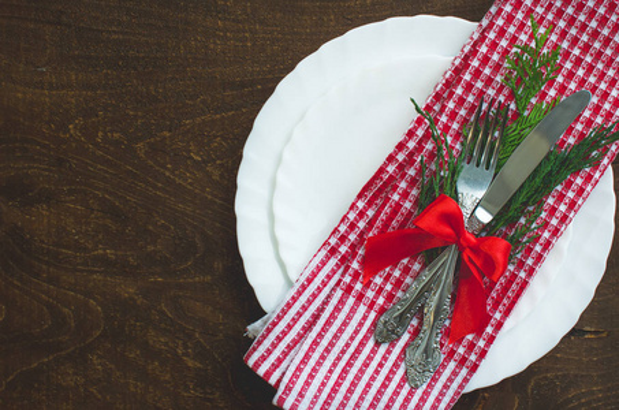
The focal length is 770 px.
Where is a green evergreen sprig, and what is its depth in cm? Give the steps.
Position in the image: (440, 166)
Edge pixels: (413, 99), (440, 193)
Apparent span = sqrt((440 - 413)^2 + (193 - 99)^2) = 98 px
Physical span ≈ 6.8 cm
Distance = focal length * physical span / apparent span = 770 * 6.8 / 98 = 53.4 cm
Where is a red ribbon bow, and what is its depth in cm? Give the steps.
Position in the image: (440, 235)
Edge pixels: (379, 234), (495, 282)
Apparent span = sqrt((495 - 379)^2 + (282 - 234)^2) = 126 px
Physical span ≈ 8.6 cm
Distance = focal length * physical span / apparent span = 770 * 8.6 / 126 = 52.6 cm
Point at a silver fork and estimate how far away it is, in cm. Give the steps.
Position in the image: (443, 280)
Edge pixels: (416, 387), (498, 105)
Apparent span = sqrt((498 - 416)^2 + (387 - 105)^2) = 294 px
Physical span ≈ 20.3 cm
Distance = focal length * physical span / apparent span = 770 * 20.3 / 294 = 53.2 cm
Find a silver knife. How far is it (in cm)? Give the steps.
Position in the image: (489, 211)
Edge pixels: (407, 377), (582, 90)
Apparent span = sqrt((582 - 407)^2 + (377 - 90)^2) = 336 px
Physical span ≈ 22.7 cm
Distance = focal length * physical span / apparent span = 770 * 22.7 / 336 = 52.0 cm
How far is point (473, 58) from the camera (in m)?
0.537
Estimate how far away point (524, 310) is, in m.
0.546
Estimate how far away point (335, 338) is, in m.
0.550
